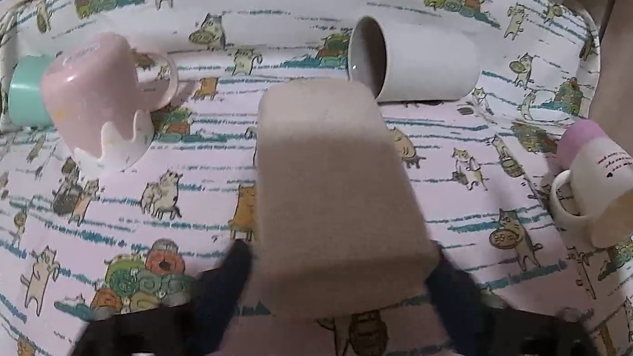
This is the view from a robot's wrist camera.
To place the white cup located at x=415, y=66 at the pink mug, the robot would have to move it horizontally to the left in the image.
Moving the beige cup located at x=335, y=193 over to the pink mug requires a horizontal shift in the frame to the left.
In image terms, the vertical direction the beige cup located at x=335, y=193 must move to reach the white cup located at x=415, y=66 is up.
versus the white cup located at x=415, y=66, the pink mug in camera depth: closer
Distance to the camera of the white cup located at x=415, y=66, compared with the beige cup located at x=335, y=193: farther.
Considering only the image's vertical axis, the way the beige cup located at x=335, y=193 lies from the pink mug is down.
